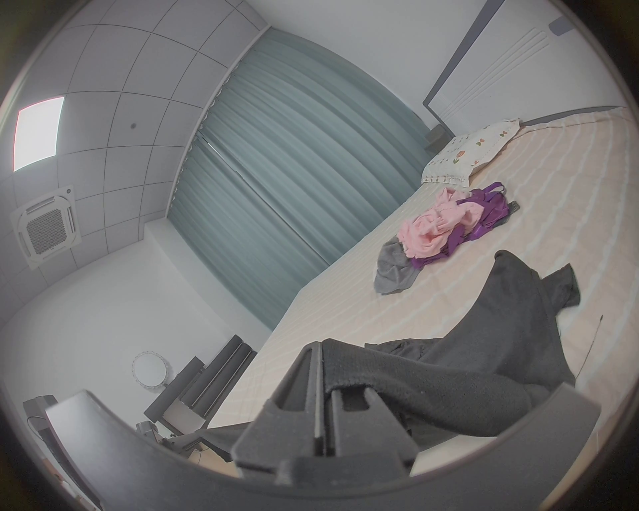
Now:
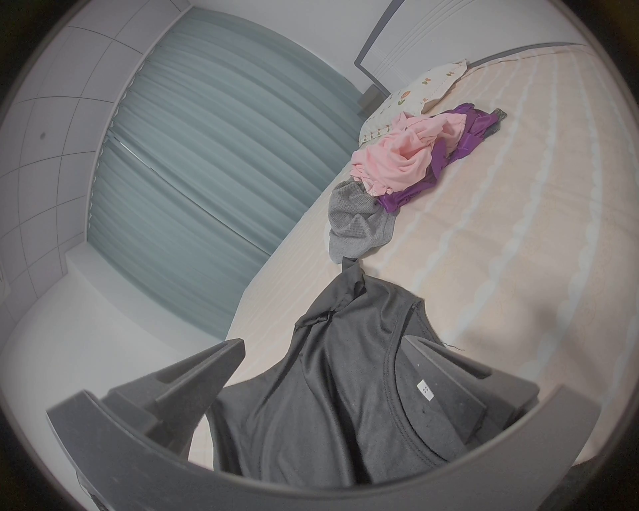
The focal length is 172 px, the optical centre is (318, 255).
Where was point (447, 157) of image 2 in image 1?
[464, 236]
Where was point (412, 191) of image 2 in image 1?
[434, 257]
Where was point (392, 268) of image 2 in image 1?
[403, 304]
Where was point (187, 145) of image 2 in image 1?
[270, 159]
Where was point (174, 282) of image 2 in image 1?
[240, 269]
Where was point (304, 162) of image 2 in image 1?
[370, 189]
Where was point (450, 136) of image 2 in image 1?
[468, 223]
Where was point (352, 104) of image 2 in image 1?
[421, 138]
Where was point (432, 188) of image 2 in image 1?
[446, 258]
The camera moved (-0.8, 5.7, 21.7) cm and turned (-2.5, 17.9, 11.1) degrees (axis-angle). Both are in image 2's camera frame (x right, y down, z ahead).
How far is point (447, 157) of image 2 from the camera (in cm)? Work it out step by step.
Same point in image 1: (464, 236)
Lens distortion: too large to triangulate
Estimated depth ~ 25.6 cm
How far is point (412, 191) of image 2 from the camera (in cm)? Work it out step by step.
Same point in image 1: (434, 257)
Lens distortion: too large to triangulate
Estimated depth ~ 28.2 cm
